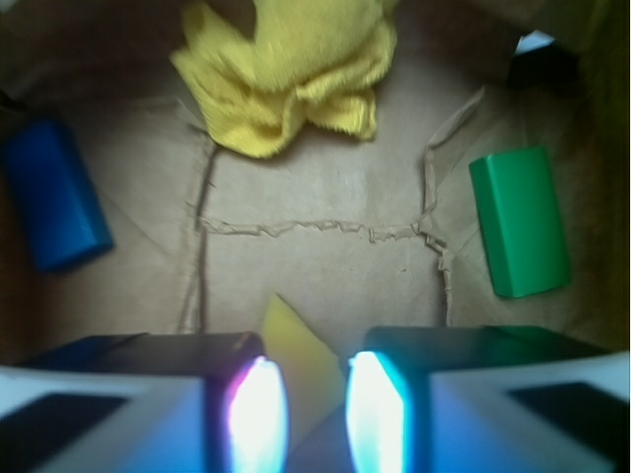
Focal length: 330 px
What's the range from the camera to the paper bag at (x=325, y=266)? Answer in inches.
Approx. 5.8 inches.
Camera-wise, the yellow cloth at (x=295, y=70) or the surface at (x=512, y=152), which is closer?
The yellow cloth at (x=295, y=70).
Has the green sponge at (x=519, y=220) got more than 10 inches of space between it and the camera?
No.
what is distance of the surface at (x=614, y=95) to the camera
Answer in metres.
Approx. 0.097 metres.
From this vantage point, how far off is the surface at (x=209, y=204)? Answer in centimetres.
Approx. 14.9 centimetres.
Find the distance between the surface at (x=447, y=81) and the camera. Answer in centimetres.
Approx. 14.9 centimetres.
